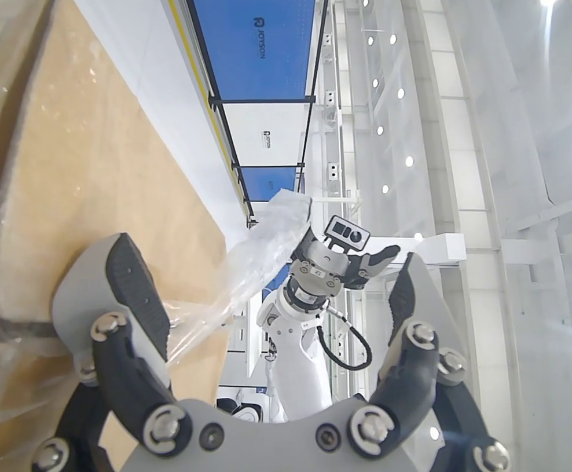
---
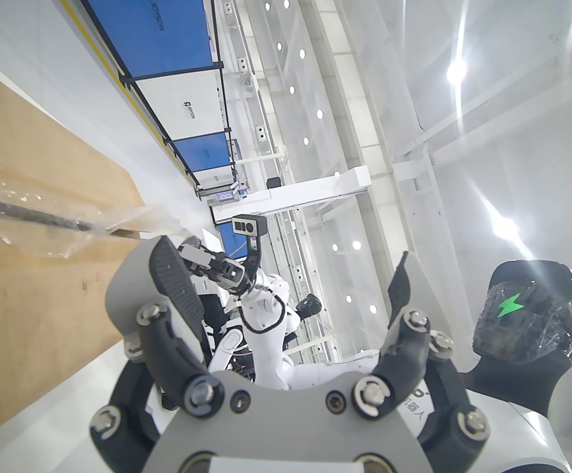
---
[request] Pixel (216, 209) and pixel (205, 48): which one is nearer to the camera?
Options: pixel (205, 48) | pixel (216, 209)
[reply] pixel (205, 48)
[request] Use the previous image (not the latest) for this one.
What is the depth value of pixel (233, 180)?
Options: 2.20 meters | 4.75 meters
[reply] 4.75 meters
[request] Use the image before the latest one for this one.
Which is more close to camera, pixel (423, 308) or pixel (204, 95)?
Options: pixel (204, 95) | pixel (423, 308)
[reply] pixel (423, 308)
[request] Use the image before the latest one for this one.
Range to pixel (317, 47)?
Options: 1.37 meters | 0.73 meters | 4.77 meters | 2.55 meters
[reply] 2.55 meters
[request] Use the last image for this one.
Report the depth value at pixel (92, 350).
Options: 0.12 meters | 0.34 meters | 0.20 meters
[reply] 0.20 meters
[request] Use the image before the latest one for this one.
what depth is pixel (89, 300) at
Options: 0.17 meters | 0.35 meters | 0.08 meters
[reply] 0.08 meters
